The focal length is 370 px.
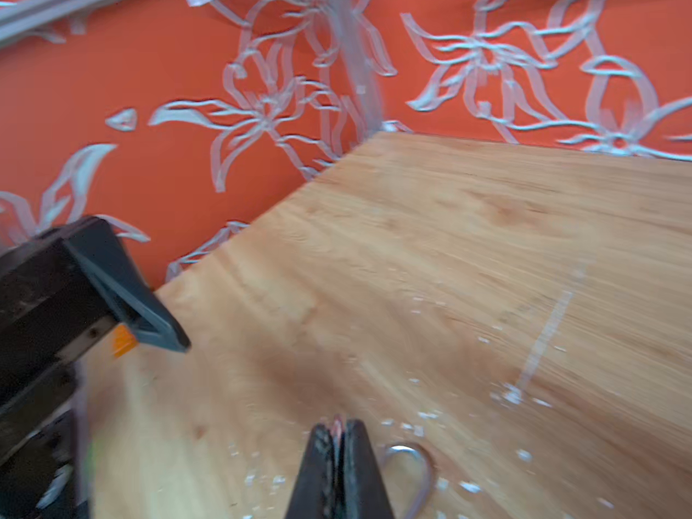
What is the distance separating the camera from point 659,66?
42.9 centimetres

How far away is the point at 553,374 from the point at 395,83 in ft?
2.106

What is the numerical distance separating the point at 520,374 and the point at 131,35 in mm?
704

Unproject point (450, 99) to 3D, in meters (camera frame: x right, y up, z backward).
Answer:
(0.198, 0.289, -0.689)

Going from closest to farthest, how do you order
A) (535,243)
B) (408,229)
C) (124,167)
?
(535,243) < (408,229) < (124,167)

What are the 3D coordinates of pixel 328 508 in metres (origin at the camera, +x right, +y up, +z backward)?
(-0.003, -0.043, -0.072)

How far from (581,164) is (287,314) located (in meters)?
0.443

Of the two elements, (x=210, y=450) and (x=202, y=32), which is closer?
(x=210, y=450)

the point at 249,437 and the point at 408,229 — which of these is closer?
the point at 249,437

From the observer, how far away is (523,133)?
61.2 centimetres

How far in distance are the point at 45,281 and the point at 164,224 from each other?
1.835 ft

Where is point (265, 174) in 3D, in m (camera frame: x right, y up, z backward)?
(-0.174, 0.173, -0.776)

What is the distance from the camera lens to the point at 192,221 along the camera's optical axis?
0.719 meters

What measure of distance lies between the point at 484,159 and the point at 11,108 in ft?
2.390

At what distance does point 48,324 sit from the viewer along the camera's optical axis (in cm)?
18.2

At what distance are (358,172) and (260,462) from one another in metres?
0.523

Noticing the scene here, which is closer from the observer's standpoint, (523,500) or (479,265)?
(523,500)

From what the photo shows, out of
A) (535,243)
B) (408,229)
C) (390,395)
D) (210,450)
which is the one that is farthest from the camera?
(408,229)

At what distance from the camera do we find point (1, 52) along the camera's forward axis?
0.492 m

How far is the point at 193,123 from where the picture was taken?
0.665 m

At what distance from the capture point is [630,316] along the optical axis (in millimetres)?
331

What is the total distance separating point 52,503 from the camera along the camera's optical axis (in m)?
0.394

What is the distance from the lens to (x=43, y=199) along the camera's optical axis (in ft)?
1.884
